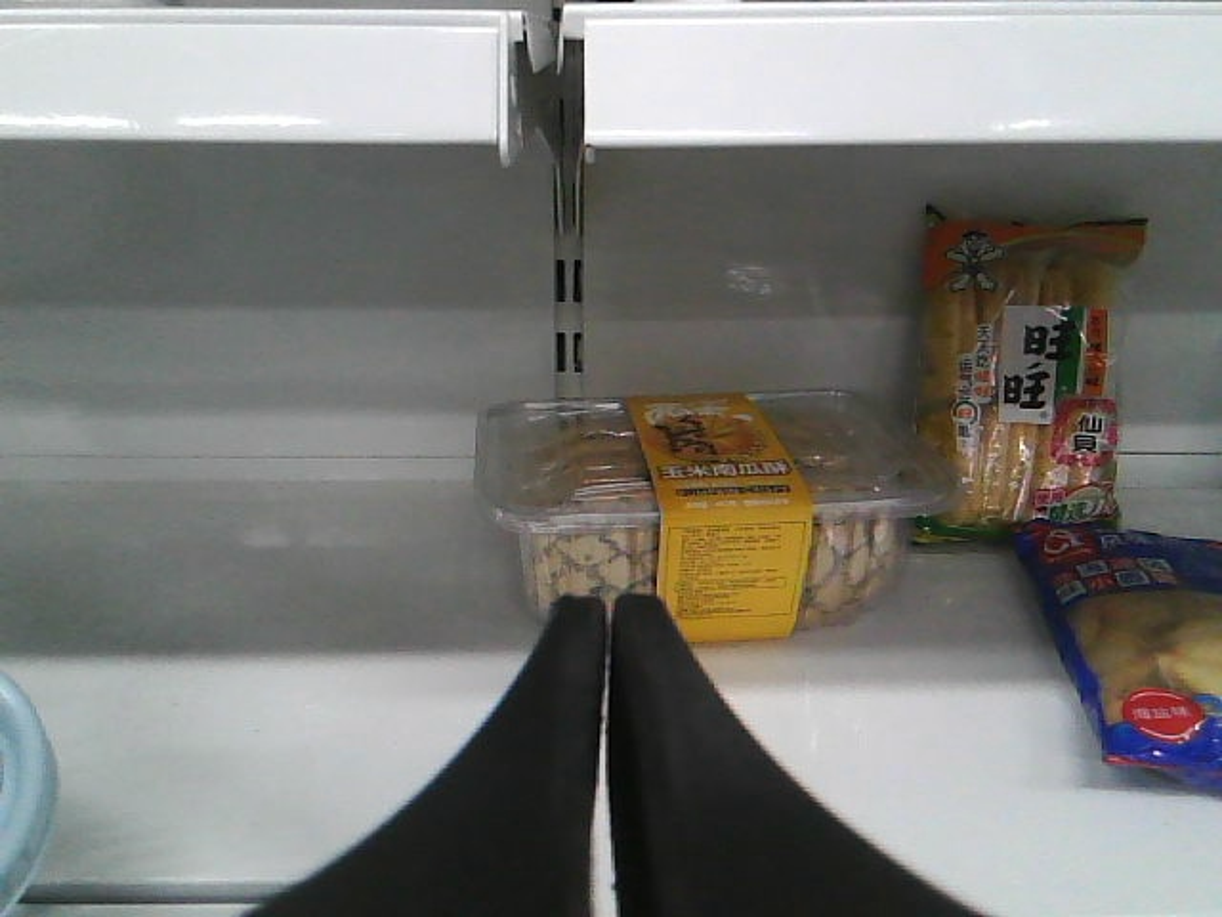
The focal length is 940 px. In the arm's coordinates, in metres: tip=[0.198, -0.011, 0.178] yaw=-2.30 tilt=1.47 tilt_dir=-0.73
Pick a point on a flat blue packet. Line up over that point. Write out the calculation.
Flat blue packet: at (1137, 652)
Going straight down, the gripper lands: below the picture
Offset right in the picture: about 0.244 m
Offset up in the picture: about 0.240 m
Picture right, in the arm's axes = (cos(yaw), sin(yaw)) = (cos(-2.30), sin(-2.30)) = (-0.666, -0.746)
Picture up, in the arm's axes = (-sin(yaw), cos(yaw)) = (0.746, -0.666)
Move = offset right * picture right + offset up * picture up = 0.244 * (-0.666, -0.746) + 0.240 * (0.746, -0.666) = (0.017, -0.342) m
Target = tip + move = (0.198, -0.011) + (0.017, -0.342) = (0.215, -0.353) m
Distance to move = sqrt(0.017^2 + (-0.342)^2) = 0.342 m
Lined up before the move (within 0.02 m)? 0.342 >= 0.02, so no
